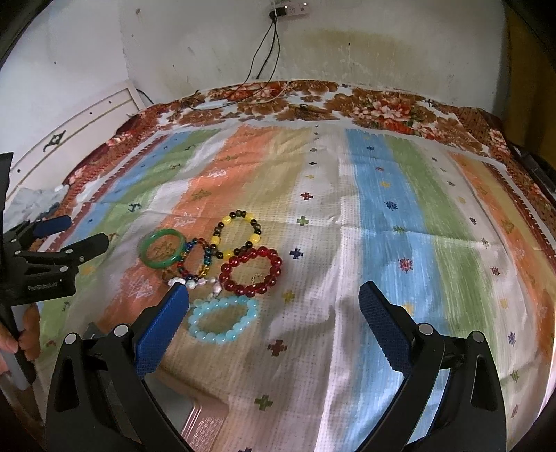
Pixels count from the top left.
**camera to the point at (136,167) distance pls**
~20.1 in

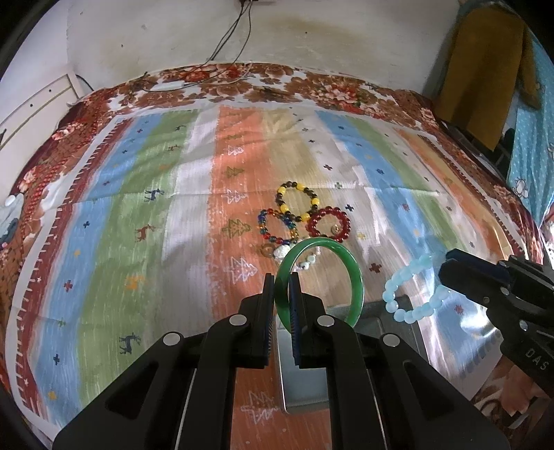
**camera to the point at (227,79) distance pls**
~27.8 in

